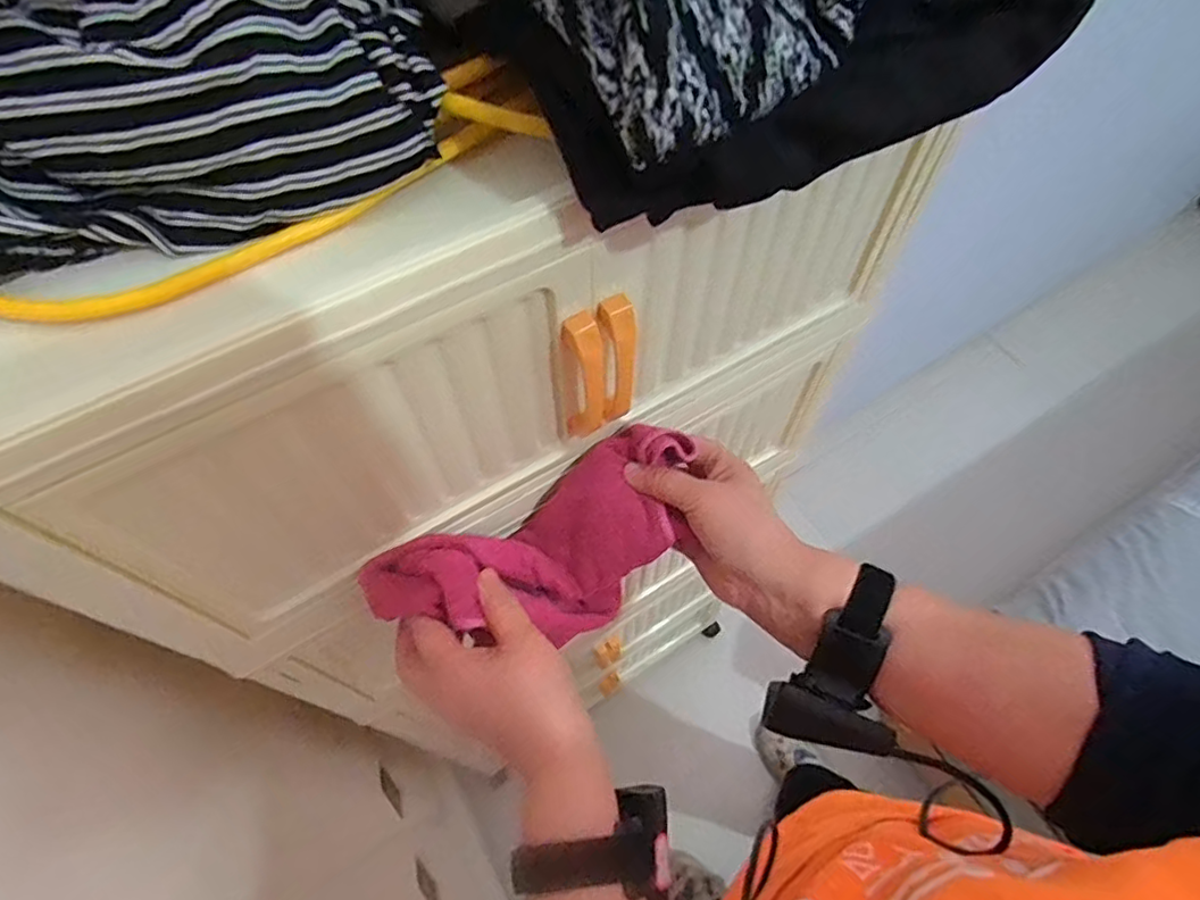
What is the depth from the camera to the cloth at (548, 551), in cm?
43.9
